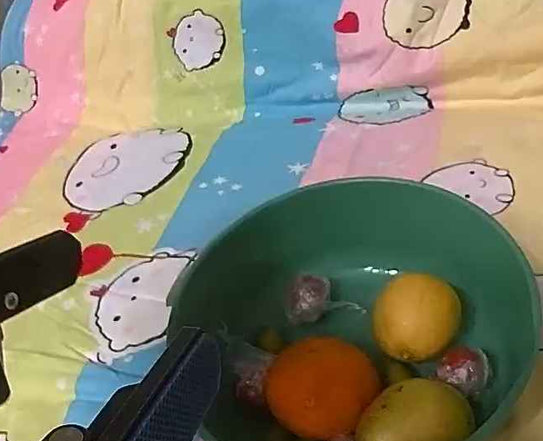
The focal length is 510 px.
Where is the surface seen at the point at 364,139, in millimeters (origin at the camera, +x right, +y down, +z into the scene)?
(92, -81, 502)

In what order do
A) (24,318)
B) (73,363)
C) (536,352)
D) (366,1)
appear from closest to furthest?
(536,352) → (73,363) → (24,318) → (366,1)

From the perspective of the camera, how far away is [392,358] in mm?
303

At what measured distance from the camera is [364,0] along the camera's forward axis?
1.661 feet

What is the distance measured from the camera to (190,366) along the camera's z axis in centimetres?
10.7

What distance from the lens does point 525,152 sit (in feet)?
1.394

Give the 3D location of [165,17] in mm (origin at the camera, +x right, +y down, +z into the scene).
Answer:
(-144, -246, 602)

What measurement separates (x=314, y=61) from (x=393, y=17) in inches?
4.23

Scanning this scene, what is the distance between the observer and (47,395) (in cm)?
37.0

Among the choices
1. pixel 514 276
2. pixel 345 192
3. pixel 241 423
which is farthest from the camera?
pixel 345 192

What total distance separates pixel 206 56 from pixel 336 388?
1.520ft

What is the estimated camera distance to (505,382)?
25.4 cm

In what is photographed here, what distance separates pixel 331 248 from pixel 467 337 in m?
0.114

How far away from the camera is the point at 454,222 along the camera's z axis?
1.000 ft

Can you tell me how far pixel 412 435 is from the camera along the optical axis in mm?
232

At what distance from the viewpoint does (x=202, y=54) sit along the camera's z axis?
0.607 metres

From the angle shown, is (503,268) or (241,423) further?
(241,423)

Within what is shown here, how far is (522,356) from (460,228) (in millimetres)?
96

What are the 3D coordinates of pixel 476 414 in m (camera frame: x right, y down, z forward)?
(0.111, 0.114, 0.262)

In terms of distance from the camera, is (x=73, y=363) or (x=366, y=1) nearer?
(x=73, y=363)

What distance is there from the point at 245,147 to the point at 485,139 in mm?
250

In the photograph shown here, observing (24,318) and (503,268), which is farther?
(24,318)

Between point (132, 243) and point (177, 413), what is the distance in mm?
396
